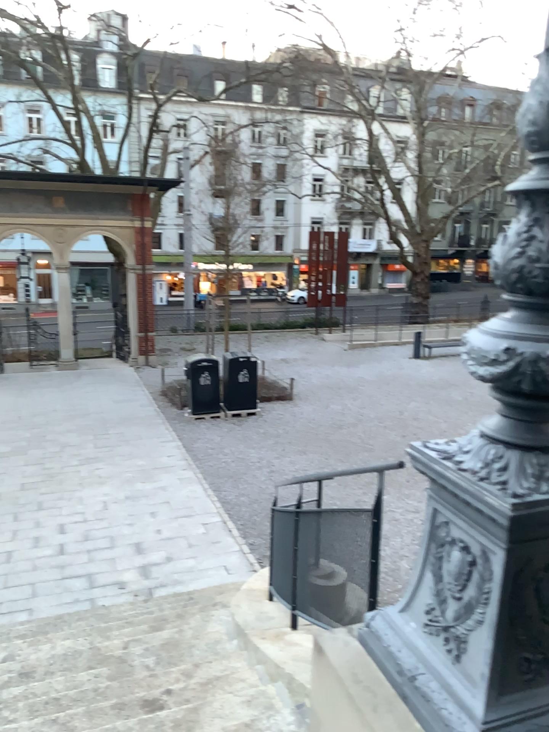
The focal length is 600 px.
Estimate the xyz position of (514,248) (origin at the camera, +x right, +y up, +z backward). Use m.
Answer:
(0.64, 0.29, -1.59)

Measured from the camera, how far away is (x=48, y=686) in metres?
3.34

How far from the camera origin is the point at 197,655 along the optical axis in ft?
12.0

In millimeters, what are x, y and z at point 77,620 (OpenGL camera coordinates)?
(-1606, -2151, -4945)

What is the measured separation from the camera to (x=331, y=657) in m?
2.08

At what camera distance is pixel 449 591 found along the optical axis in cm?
182

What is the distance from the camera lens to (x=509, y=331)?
1576mm

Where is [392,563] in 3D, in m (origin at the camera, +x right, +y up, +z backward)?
(0.57, -0.99, -2.90)

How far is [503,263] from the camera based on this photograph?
1.59 meters

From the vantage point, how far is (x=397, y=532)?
11.3 feet

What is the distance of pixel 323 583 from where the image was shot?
319 cm

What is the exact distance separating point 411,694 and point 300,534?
1.81 metres

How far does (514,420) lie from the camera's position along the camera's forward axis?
1.69 meters

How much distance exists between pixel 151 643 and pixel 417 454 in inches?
117

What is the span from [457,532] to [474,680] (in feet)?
1.27
